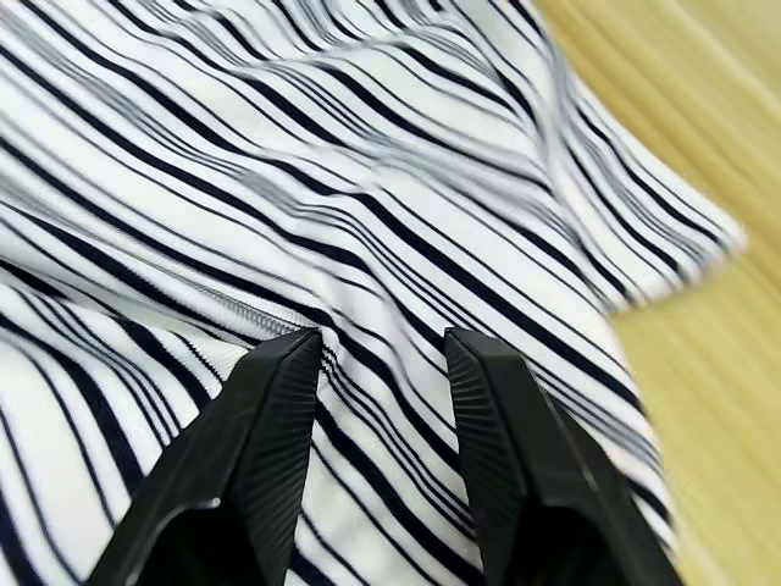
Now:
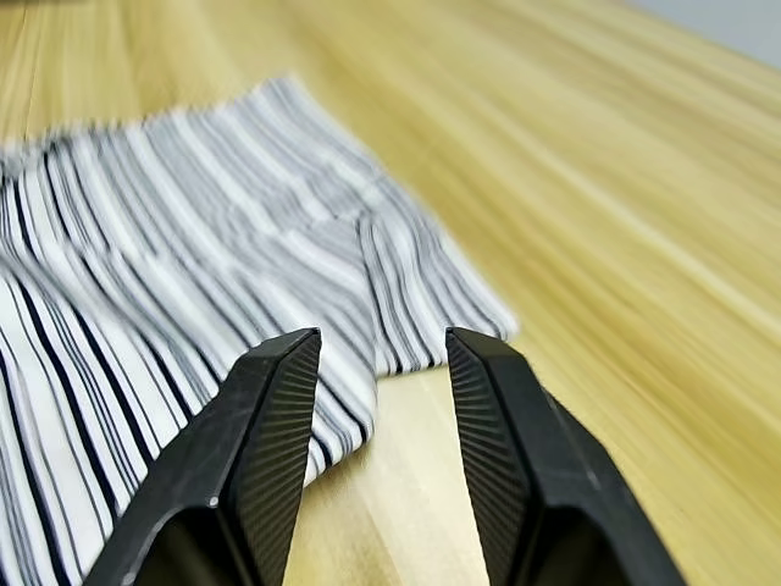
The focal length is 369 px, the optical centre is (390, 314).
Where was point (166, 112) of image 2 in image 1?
out of view
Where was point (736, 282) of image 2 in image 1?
out of view
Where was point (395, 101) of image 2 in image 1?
out of view
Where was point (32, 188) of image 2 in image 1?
out of view
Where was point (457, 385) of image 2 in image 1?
on the gripper
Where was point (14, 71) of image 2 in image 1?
out of view
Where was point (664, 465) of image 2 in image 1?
out of view
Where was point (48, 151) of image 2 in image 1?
out of view
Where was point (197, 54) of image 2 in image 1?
out of view
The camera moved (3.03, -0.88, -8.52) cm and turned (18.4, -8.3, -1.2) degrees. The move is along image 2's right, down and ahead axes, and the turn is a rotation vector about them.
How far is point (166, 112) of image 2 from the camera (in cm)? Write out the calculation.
Match in image 1: out of view, so can't triangulate
Estimated depth ~ 31.4 cm
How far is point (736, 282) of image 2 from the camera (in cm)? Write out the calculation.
Match in image 1: out of view, so can't triangulate
Estimated depth ~ 24.5 cm
